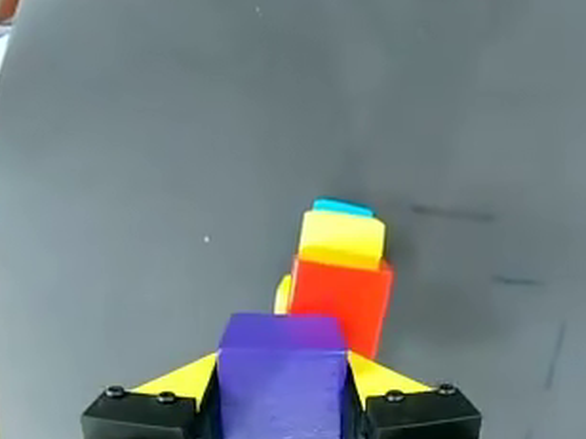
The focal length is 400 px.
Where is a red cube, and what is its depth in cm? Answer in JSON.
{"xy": [341, 305], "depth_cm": 11.8}
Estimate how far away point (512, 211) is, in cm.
22.0
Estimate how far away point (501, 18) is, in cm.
21.6
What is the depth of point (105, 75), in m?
0.252
